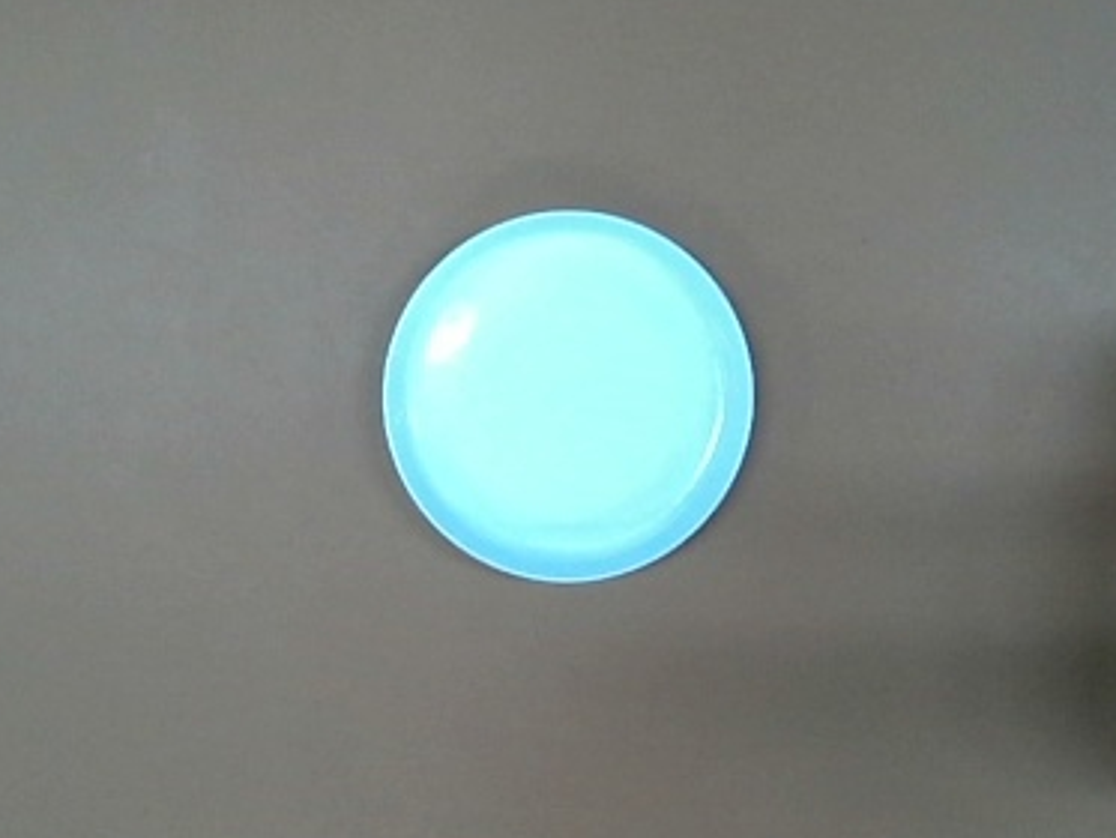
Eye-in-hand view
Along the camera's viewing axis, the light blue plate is 59 cm out.
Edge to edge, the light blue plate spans 19 cm.
